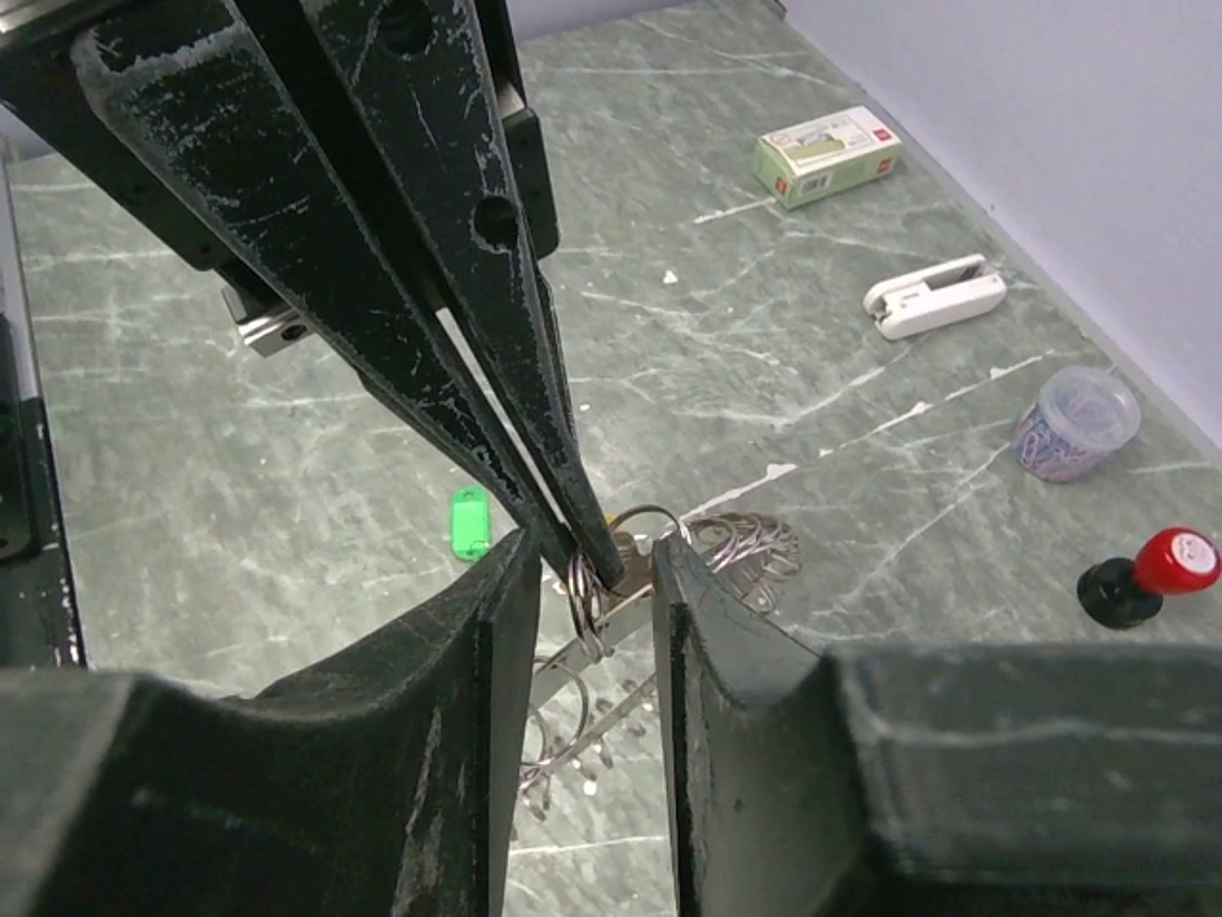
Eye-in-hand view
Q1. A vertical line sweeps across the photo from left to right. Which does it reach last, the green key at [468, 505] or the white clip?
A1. The white clip.

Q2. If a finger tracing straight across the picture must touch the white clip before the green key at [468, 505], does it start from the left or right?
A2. Right.

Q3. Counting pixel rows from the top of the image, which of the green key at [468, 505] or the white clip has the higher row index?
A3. The green key.

